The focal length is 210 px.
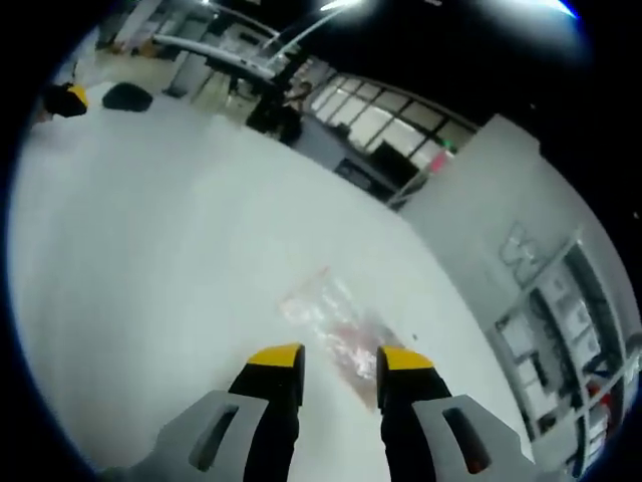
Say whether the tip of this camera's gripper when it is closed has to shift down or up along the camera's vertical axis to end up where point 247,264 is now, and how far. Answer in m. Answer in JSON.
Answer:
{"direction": "up", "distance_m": 0.043}

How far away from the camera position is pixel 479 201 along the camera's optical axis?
2.087 metres

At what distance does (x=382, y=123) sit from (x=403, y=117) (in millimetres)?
468

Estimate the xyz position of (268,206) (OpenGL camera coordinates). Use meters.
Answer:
(-0.081, 0.052, -0.245)

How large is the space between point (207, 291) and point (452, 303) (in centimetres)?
64.5

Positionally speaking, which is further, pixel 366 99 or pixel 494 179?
pixel 366 99

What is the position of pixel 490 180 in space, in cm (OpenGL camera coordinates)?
(188.5, 84.0, -198.9)

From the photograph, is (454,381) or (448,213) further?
(448,213)

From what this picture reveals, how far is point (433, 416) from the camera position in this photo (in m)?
0.046

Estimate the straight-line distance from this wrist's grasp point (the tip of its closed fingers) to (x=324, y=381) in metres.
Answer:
0.047

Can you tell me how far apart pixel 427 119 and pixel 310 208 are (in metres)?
3.972

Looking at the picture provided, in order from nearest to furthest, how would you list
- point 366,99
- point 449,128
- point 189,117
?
point 189,117 < point 449,128 < point 366,99

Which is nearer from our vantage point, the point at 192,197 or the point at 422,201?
the point at 192,197

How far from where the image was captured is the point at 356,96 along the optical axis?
4161 mm

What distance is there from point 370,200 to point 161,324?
0.679 meters

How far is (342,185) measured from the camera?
0.569 meters

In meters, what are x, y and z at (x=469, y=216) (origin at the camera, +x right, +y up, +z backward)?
(1.621, 0.396, -2.173)

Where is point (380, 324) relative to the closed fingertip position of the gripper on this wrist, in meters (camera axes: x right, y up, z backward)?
(0.042, -0.034, -0.108)

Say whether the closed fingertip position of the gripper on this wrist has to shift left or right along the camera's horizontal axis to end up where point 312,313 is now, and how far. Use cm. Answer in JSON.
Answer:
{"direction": "left", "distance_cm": 3.1}

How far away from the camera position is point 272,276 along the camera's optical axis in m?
0.176

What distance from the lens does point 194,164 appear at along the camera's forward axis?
193 mm

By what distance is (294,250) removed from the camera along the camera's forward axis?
0.222 m

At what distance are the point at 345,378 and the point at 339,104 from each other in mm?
5738

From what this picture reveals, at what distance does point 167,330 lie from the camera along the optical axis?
0.085 meters

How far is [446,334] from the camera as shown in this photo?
36.6 centimetres

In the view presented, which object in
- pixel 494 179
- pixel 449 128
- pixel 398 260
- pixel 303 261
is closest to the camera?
pixel 303 261

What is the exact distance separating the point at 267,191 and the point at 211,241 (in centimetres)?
13.7
